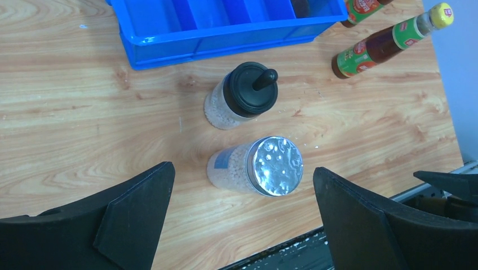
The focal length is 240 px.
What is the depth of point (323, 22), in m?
0.372
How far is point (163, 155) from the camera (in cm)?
33.1
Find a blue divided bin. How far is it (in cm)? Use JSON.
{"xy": [193, 34], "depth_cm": 28.0}
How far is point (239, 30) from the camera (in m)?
0.306
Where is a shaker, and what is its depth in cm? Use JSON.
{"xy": [243, 97], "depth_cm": 26.8}
